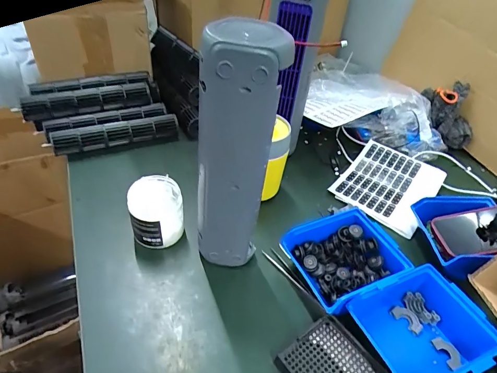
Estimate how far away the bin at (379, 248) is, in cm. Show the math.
Edge pixels: (287, 231), (343, 311)
True size ≈ 13.3 cm
Size in the image = √((343 - 287)² + (311 - 231)²) = 98 px
Focal length ≈ 340 px
Depth = focal length · true size / size in the image = 340 · 13.3 / 98 = 46.1 cm
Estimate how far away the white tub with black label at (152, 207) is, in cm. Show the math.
Edge pixels: (155, 174), (155, 249)
True size ≈ 10.9 cm
Size in the image = 249 - 174 = 75 px
Depth = focal length · true size / size in the image = 340 · 10.9 / 75 = 49.4 cm
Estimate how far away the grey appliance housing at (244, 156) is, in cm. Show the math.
Edge pixels: (247, 17), (242, 265)
True size ≈ 28.9 cm
Size in the image = √((247 - 242)² + (265 - 17)²) = 248 px
Depth = focal length · true size / size in the image = 340 · 28.9 / 248 = 39.6 cm
